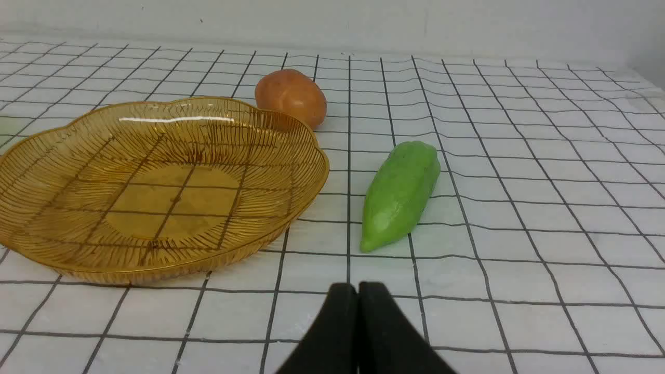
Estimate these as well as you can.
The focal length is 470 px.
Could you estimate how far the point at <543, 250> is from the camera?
37 cm.
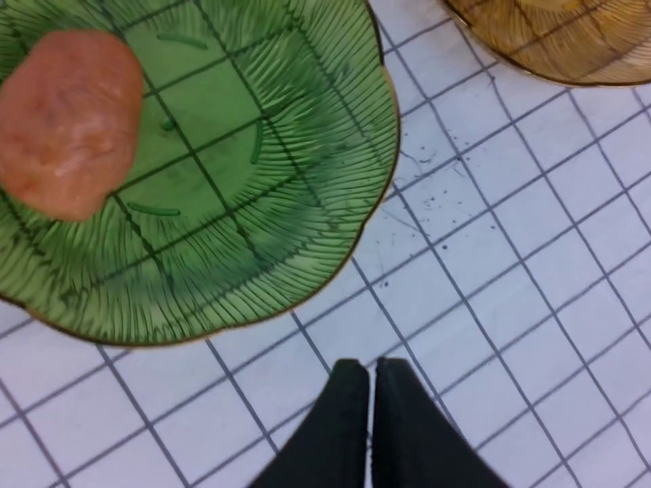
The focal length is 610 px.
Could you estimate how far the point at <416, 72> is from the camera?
39 cm.
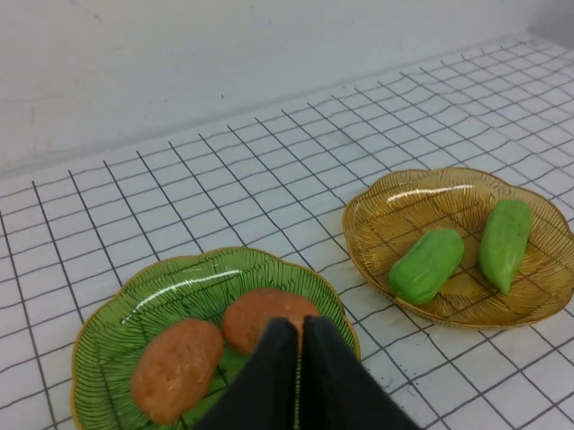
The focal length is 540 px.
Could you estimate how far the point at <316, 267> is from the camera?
60 cm.
